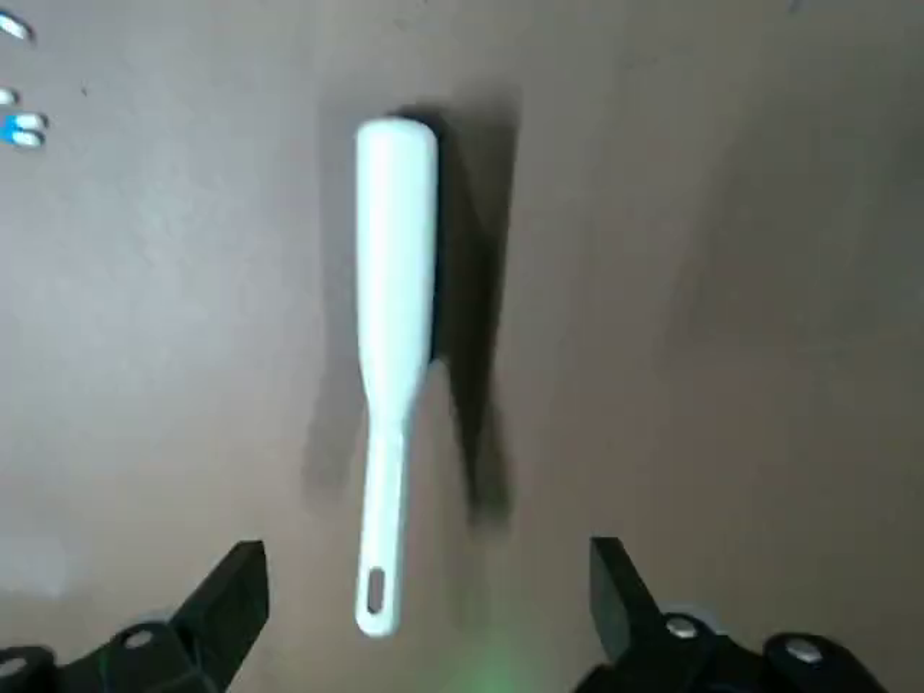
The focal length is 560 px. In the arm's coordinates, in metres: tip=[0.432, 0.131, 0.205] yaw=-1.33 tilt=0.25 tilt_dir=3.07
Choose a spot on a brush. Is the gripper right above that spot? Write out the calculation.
Brush: at (390, 348)
Where the gripper would land: (475, 326)
Offset right in the image ~ -0.041 m
Offset up in the image ~ 0.005 m (as if seen from straight overhead; perspective puts the point's pixel below the landing spot)
Image right, in the arm's axes = (cos(yaw), sin(yaw)) = (cos(-1.33), sin(-1.33)) = (0.238, -0.971)
Image up, in the arm's axes = (-sin(yaw), cos(yaw)) = (0.971, 0.238)
Move = offset right * image right + offset up * image up = -0.041 * (0.238, -0.971) + 0.005 * (0.971, 0.238) = (-0.005, 0.041) m
New position = tip + move = (0.432, 0.131) + (-0.005, 0.041) = (0.427, 0.172) m
Distance to move = sqrt((-0.005)**2 + 0.041**2) = 0.041 m
Lined up (within 0.02 m)? 0.041 >= 0.02, so no
